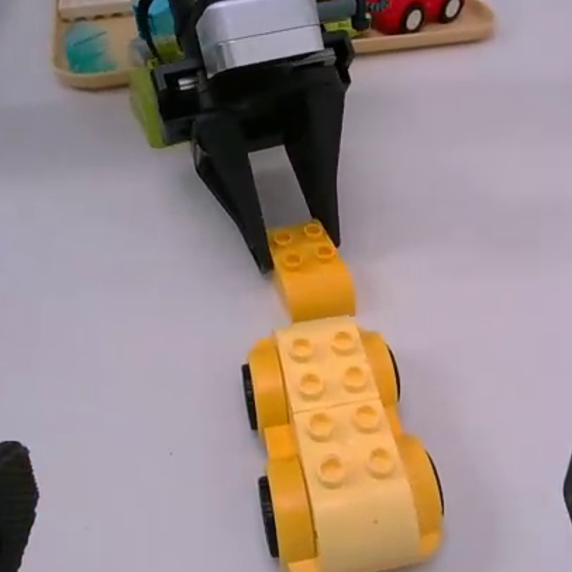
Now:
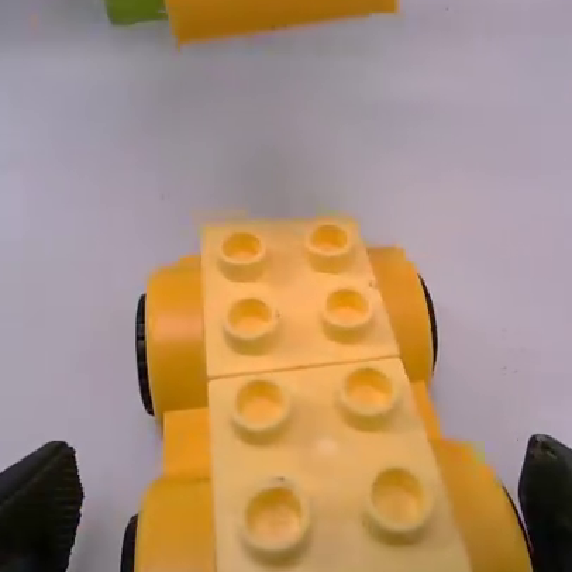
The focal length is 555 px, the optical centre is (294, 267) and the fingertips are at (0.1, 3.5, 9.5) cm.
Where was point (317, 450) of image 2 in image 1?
[346, 442]
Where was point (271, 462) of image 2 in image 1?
[328, 448]
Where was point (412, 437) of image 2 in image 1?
[386, 435]
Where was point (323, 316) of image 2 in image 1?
[344, 381]
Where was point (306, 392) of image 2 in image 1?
[339, 417]
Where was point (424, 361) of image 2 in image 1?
[393, 395]
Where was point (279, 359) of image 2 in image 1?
[326, 402]
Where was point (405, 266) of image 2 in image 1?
[381, 345]
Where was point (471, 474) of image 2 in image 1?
[412, 449]
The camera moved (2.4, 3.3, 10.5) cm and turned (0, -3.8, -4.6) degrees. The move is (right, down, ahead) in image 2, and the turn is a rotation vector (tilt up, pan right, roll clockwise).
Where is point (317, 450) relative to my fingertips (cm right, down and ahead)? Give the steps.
Same point in image 1: (346, 442)
Lens distortion: too large to triangulate
Estimated depth ≈ 8.0 cm
Right of the camera = (x - centre x) · depth / focal length = (317 - 294) · 8.0 / 555 = 0.3 cm
Down from the camera = (y - centre y) · depth / focal length = (450 - 267) · 8.0 / 555 = 2.6 cm
From the fingertips = (right, down, depth) - fingertips = (0.3, 2.6, 8.0) - (0.1, 3.5, 9.5) = (0.2, -0.9, -1.5) cm
If I closed now, would that point be between the fingertips? maybe
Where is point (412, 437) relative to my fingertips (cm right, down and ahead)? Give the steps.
Same point in image 1: (386, 435)
Lens distortion: small
Corrected for the turn = (386, 435) rotated by (0, 3.8, 4.6) degrees = (410, 446)
Disparity in y = 446 - 437 = 9 px, too small to triangulate
Estimated depth ≈ 8.0 cm
Right of the camera = (x - centre x) · depth / focal length = (412 - 294) · 8.0 / 555 = 1.7 cm
Down from the camera = (y - centre y) · depth / focal length = (437 - 267) · 8.0 / 555 = 2.5 cm
From the fingertips = (right, down, depth) - fingertips = (1.7, 2.5, 8.0) - (0.1, 3.5, 9.5) = (1.6, -1.0, -1.5) cm
If I closed now, would that point be between the fingertips? maybe
